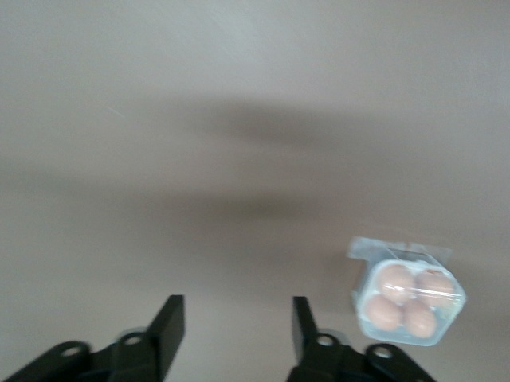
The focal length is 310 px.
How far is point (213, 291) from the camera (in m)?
0.41
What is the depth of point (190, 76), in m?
0.30
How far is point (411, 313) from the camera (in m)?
0.37
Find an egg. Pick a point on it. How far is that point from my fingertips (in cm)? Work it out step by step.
Where the fingertips would meet: at (238, 311), depth ~ 16.4 cm
Egg: at (383, 312), depth ~ 36.4 cm
Ahead = object depth - fingertip depth = 36.4 - 16.4 = 20.0 cm
Right of the fingertips ~ 16.0 cm
Down from the fingertips ~ 7.8 cm
Total distance = sqrt(ahead**2 + right**2 + down**2) = sqrt(20.0**2 + 16.0**2 + 7.8**2) = 26.8 cm
